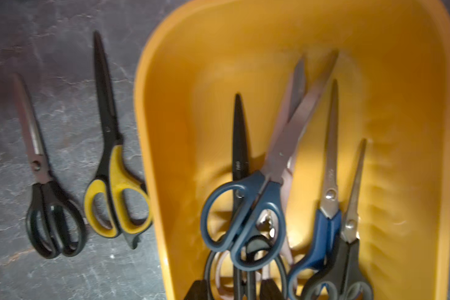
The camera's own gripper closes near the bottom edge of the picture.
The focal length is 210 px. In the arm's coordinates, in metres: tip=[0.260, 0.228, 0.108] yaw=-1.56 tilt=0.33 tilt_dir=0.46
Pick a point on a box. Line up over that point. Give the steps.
Box: at (446, 154)
Going straight down, the gripper lands at: (244, 231)
Offset right in the image ≈ 0.103 m
Offset up in the image ≈ 0.060 m
Image right, in the arm's axes = (cos(yaw), sin(yaw)) = (cos(-1.56), sin(-1.56)) = (0.011, -1.000)
Image up, in the arm's axes = (-sin(yaw), cos(yaw)) = (1.000, 0.011)
Move = offset right × image right + offset up × image up = 0.103 × (0.011, -1.000) + 0.060 × (1.000, 0.011) = (0.061, -0.102) m
Goal = tip + move = (0.260, 0.228) + (0.061, -0.102) = (0.321, 0.126) m
Length of the move = √(0.061² + (-0.102)²) = 0.119 m
Already lined up (within 0.02 m)? 0.119 ≥ 0.02, so no
